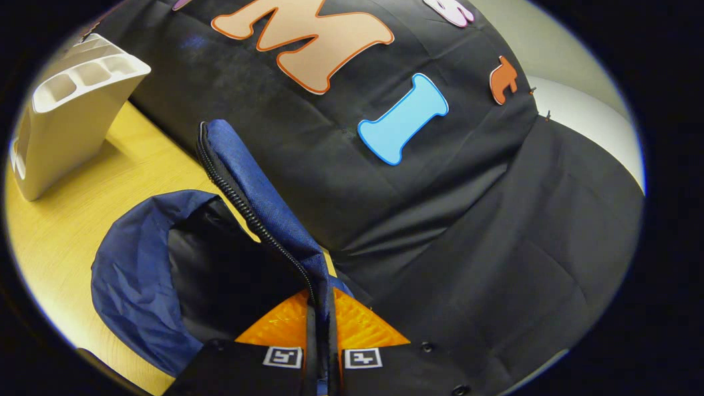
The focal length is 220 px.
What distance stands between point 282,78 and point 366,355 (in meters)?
0.521

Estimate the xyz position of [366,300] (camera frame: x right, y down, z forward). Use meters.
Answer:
(0.070, 0.473, 0.784)

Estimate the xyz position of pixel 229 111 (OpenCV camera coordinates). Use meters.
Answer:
(-0.276, -0.228, 0.399)

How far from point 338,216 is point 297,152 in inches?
9.57

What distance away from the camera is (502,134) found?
0.679 meters

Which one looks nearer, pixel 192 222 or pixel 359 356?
pixel 359 356

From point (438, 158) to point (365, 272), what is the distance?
0.522 m

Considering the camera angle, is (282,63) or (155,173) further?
(282,63)

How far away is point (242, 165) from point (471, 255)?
2.718 feet

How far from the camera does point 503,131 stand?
678mm

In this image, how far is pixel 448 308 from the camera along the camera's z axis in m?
0.642

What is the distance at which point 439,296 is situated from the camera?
68.1 cm

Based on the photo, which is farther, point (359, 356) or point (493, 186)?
point (493, 186)

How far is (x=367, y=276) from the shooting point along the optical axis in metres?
0.772

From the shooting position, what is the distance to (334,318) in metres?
0.095

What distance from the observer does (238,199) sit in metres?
0.096

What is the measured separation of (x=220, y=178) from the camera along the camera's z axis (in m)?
0.092
